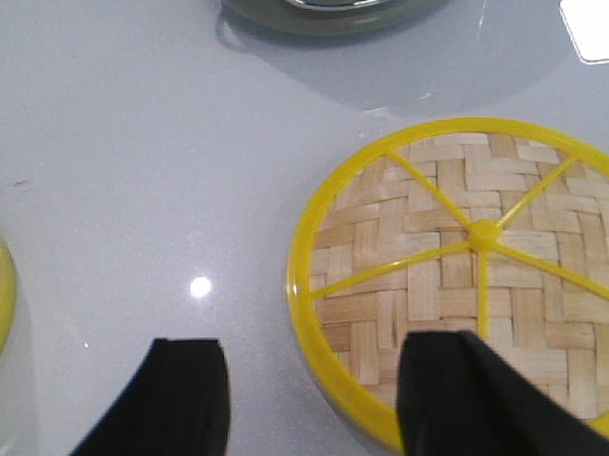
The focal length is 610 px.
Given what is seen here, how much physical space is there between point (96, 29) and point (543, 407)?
54.8cm

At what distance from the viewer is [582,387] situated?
299 mm

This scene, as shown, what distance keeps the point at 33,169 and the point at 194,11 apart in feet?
0.65

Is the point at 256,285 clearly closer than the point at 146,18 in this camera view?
Yes

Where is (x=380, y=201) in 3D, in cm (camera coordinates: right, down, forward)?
(4.5, -1.6, 36.7)

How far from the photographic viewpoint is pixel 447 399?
3.49 inches

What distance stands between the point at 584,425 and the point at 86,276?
0.37 metres

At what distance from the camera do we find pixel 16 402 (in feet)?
1.17

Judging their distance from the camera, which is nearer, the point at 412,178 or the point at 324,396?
the point at 324,396

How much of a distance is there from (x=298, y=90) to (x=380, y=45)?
0.08m

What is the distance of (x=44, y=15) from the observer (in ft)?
1.85

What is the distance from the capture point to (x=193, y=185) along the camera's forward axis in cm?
43.1

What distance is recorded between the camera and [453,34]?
48.2 centimetres

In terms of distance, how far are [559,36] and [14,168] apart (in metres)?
0.42

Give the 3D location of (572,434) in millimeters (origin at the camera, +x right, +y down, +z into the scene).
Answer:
(32, 24, 74)

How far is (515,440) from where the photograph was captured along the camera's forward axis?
3.01 inches

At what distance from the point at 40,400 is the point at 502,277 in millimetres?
265

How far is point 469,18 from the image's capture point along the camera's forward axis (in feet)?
1.61

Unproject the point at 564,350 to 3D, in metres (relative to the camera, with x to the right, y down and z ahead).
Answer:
(0.126, 0.059, 0.305)

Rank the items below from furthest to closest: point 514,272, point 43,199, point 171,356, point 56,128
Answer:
point 56,128
point 43,199
point 514,272
point 171,356

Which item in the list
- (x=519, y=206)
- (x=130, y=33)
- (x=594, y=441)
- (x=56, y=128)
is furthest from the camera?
(x=130, y=33)

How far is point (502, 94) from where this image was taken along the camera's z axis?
44.2cm

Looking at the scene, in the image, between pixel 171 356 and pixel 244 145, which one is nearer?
pixel 171 356
